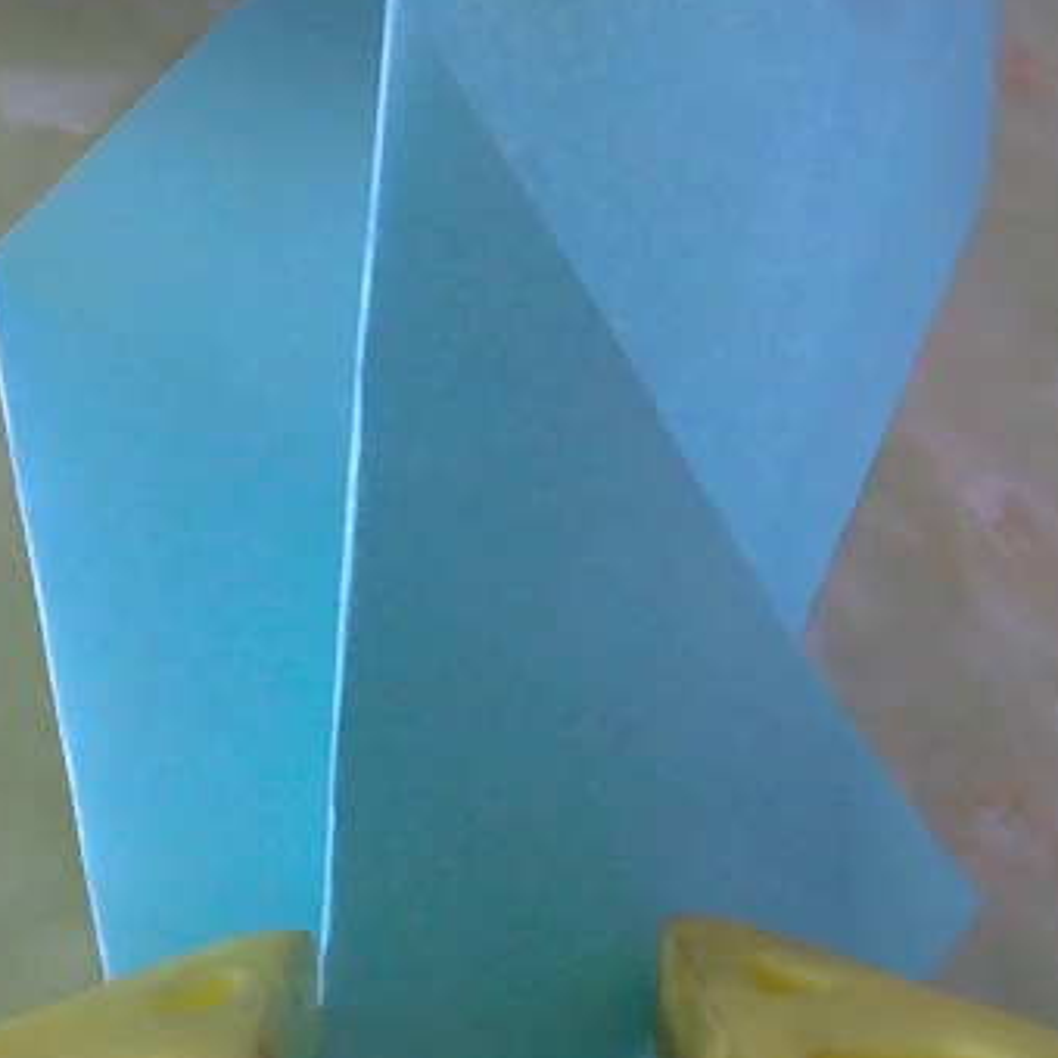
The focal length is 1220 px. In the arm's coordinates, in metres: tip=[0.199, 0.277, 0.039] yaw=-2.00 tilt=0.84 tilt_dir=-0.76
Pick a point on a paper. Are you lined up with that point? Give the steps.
Paper: at (676, 141)
Going straight down, the gripper lands at: (488, 983)
Gap right in the image ≈ 0.012 m
Gap up in the image ≈ 0.066 m
Image right, in the arm's axes = (cos(yaw), sin(yaw)) = (cos(-2.00), sin(-2.00)) = (-0.416, -0.909)
Image up, in the arm's axes = (-sin(yaw), cos(yaw)) = (0.909, -0.416)
Move = gap right × image right + gap up × image up = 0.012 × (-0.416, -0.909) + 0.066 × (0.909, -0.416) = (0.055, -0.038) m
Target = tip + move = (0.199, 0.277) + (0.055, -0.038) = (0.254, 0.239) m
Length of the move = √(0.055² + (-0.038)²) = 0.067 m
Lined up (within 0.02 m)? 0.067 ≥ 0.02, so no
